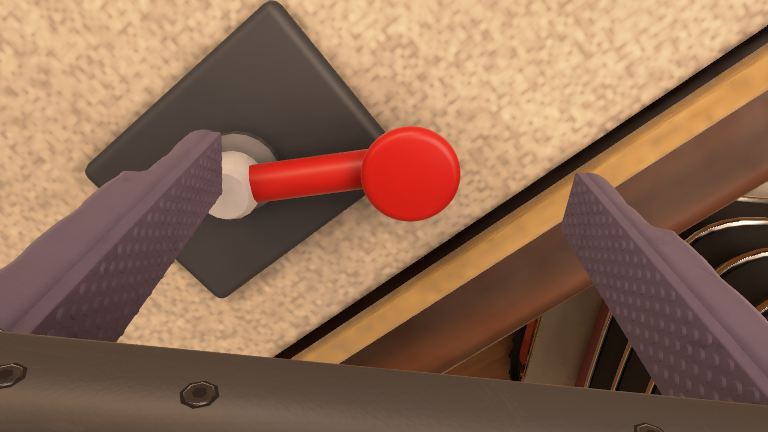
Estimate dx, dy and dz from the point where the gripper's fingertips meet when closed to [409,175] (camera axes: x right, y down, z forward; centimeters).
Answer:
(0.5, -0.3, 0.2)

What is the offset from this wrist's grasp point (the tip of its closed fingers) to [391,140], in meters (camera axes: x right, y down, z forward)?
(-0.002, -0.015, -0.004)

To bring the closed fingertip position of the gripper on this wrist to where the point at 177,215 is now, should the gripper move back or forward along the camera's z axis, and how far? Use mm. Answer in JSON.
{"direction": "back", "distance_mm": 48}

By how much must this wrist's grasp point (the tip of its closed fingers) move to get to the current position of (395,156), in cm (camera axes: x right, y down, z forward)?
(0.0, -0.9, -0.1)

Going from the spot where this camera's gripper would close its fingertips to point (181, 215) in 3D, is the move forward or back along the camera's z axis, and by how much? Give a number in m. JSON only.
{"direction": "back", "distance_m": 0.043}

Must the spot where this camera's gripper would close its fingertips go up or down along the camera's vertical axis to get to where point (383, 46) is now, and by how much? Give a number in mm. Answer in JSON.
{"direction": "up", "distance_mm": 58}

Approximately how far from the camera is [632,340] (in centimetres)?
15.1

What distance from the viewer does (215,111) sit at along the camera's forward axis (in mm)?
239

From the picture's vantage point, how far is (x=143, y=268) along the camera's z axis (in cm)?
14.1

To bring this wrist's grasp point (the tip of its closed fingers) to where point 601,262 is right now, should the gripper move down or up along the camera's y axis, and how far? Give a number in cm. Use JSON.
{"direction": "down", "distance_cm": 2.7}

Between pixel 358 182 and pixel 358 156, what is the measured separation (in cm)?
1.0

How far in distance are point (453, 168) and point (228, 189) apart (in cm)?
8.8

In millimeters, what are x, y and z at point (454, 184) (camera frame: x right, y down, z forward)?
(27, -12, 211)

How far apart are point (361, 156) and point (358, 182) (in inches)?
0.41

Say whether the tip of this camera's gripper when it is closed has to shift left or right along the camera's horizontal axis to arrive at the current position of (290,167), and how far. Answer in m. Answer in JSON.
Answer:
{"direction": "left", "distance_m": 0.042}

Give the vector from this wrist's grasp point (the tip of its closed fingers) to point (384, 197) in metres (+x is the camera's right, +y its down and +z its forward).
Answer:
(-0.005, 0.005, 0.006)

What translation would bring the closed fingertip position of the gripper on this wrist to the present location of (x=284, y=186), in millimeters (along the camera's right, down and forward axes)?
(-44, 1, 15)

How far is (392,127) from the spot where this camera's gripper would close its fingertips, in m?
0.048

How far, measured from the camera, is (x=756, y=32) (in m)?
0.231

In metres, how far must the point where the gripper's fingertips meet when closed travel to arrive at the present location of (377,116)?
0.050
